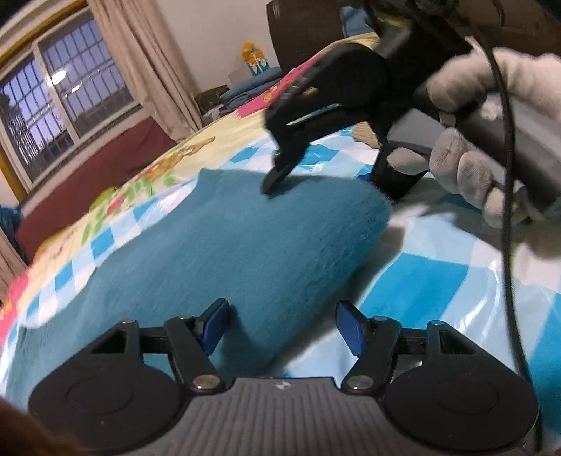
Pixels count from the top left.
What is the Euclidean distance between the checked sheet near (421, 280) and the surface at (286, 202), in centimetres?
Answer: The distance of the checked sheet near (421, 280) from the surface at (286, 202) is about 10.9 cm.
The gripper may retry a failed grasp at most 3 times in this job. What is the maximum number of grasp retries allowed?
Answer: 3 retries
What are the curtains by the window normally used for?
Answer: Blocking light and giving privacy
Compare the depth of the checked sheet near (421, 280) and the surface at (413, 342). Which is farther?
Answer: Between the checked sheet near (421, 280) and the surface at (413, 342), the object deeper in the scene is the checked sheet near (421, 280).
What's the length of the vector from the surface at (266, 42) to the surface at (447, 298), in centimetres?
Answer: The surface at (266, 42) and the surface at (447, 298) are 181.8 cm apart.
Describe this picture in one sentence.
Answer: A robot gripper is at a piece of blue-grey cloth on a bed with a checked sheet, with a curtained window in the background.
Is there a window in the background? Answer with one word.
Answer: Yes
